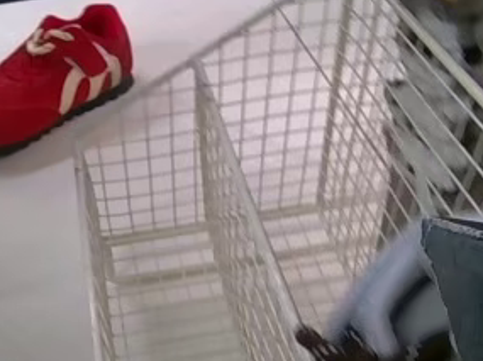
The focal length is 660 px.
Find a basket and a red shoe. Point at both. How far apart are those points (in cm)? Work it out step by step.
Basket: pixel (285, 170), depth ≈ 46.0 cm
Red shoe: pixel (75, 65), depth ≈ 50.1 cm
Offset in the image plane ≈ 17.2 cm
Depth offset = 50.1 - 46.0 = 4.1 cm
Total distance = √(offset in the image plane² + depth offset²) = √(17.2² + 4.1²) = 17.7 cm
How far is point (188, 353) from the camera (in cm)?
36.9
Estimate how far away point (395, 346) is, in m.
0.150
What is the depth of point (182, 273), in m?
0.408
